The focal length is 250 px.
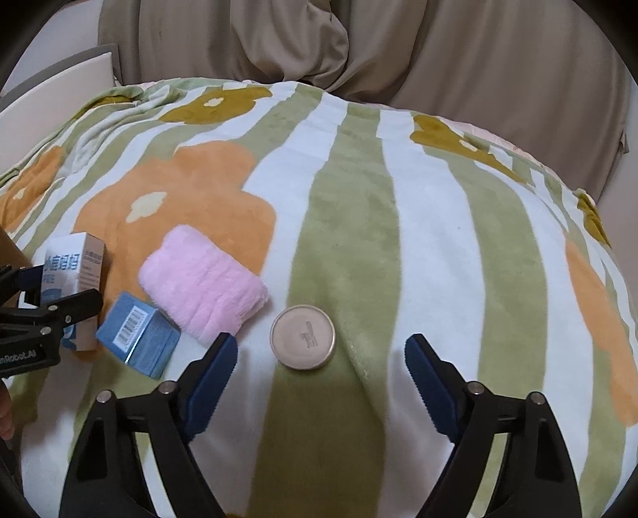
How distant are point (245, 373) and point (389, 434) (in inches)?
3.53

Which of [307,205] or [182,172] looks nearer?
[307,205]

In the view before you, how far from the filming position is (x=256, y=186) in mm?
212

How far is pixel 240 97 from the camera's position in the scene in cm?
43.5

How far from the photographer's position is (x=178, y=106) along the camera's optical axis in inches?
17.30

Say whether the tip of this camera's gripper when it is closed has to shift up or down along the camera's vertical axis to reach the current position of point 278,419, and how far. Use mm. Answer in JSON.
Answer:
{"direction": "down", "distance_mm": 43}

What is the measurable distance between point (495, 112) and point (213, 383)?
93.0cm

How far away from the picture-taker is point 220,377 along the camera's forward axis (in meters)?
0.089

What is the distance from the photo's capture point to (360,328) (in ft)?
0.451

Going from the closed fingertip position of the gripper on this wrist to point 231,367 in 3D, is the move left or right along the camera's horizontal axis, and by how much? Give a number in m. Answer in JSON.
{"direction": "left", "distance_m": 0.041}

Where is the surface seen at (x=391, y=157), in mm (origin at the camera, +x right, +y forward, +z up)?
(86, 260, 137)

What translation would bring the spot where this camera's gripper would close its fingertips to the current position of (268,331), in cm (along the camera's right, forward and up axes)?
(-3.2, 1.5, 0.1)

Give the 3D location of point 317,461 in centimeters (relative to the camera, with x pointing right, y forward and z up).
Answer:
(-0.1, 10.1, -10.0)

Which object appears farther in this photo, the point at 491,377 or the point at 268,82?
the point at 268,82

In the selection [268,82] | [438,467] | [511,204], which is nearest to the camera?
[438,467]

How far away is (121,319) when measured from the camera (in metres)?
0.106

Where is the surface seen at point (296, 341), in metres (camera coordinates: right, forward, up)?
(-0.012, 0.122, -0.035)

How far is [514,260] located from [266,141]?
0.326m

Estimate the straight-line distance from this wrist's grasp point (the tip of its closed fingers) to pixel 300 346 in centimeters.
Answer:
1.4

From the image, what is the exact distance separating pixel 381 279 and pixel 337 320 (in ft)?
0.126

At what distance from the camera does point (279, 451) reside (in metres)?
0.103

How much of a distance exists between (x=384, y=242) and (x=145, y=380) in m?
0.185

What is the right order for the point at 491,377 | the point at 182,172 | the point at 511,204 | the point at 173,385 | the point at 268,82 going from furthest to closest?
1. the point at 268,82
2. the point at 182,172
3. the point at 511,204
4. the point at 491,377
5. the point at 173,385

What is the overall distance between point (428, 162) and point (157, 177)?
0.309m

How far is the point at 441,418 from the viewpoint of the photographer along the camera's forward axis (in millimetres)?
67

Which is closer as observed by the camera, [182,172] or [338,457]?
[338,457]

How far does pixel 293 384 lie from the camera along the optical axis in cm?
12.7
